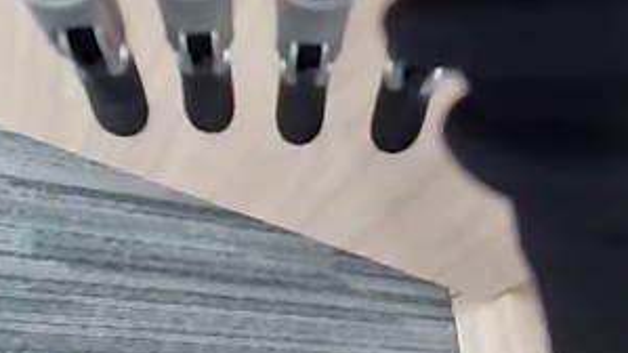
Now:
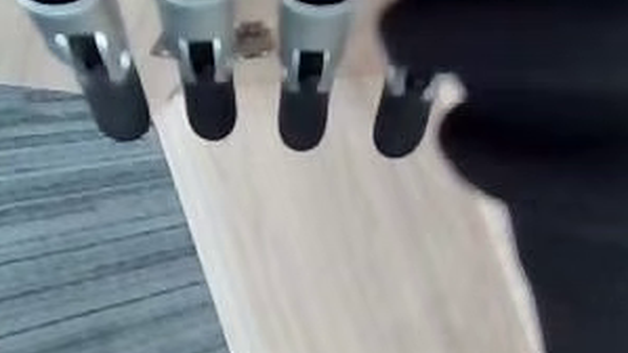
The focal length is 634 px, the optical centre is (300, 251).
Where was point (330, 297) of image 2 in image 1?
out of view
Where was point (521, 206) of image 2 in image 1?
on the gripper
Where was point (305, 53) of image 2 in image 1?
on the gripper
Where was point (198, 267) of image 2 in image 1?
out of view
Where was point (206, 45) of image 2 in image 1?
on the gripper
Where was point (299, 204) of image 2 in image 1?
out of view
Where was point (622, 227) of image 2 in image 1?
on the gripper
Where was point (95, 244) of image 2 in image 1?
out of view
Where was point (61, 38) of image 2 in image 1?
on the gripper
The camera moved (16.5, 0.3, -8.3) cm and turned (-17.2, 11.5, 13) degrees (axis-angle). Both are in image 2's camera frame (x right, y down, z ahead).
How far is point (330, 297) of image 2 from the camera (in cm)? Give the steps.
Match in image 1: out of view, so can't triangulate
Estimated depth ≈ 58.6 cm
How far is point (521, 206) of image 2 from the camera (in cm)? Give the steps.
Match in image 1: it moves with the camera, so can't triangulate
Estimated depth ≈ 5.7 cm
